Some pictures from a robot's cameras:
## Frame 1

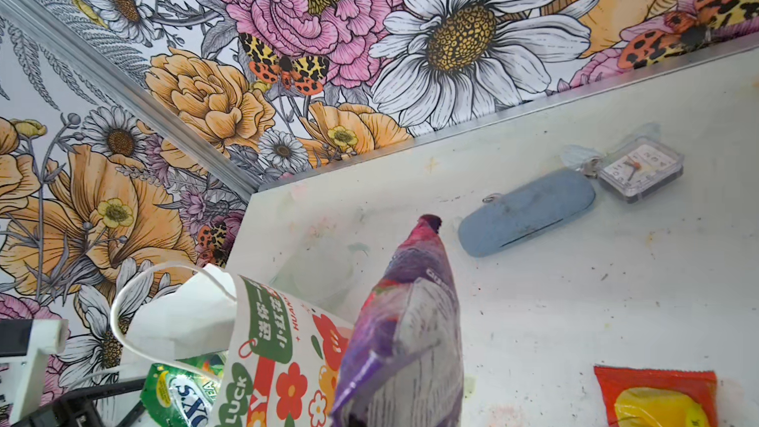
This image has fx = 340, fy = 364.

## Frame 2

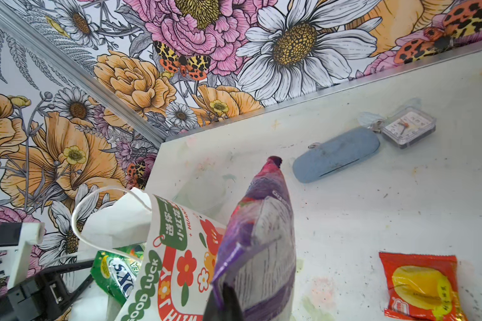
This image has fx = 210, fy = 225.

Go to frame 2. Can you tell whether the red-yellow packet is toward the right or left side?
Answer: right
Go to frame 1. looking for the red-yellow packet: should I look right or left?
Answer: right
